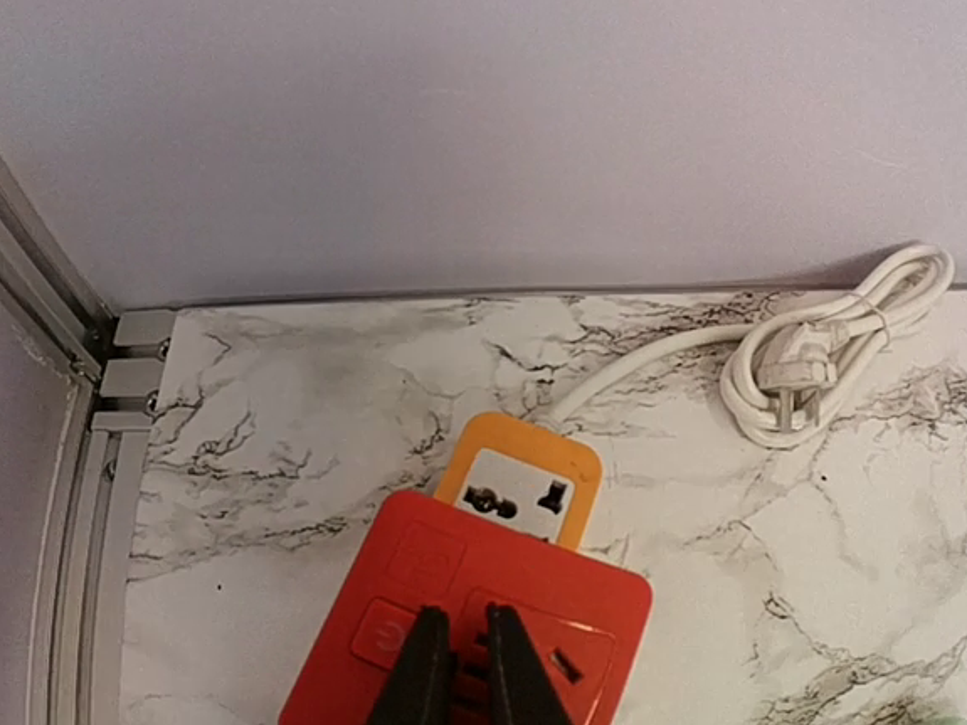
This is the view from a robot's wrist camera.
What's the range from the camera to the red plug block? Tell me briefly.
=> Somewhere near 4.2 in.
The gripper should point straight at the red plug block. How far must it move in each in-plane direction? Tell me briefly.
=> 0.3 in to the left and 0.2 in up.
